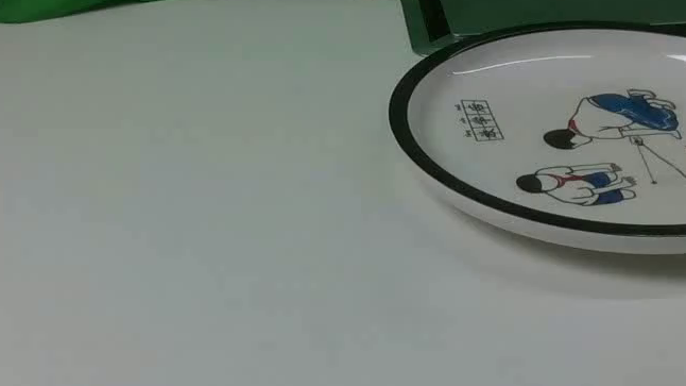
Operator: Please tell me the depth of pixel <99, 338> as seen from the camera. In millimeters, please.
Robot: 342 mm
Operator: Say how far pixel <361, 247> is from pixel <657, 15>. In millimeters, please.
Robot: 271 mm
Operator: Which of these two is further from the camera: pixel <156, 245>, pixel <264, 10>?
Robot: pixel <264, 10>
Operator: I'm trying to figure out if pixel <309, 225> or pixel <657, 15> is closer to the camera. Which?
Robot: pixel <309, 225>
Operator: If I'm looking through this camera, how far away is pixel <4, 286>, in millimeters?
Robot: 370 mm
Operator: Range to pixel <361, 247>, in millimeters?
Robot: 386 mm
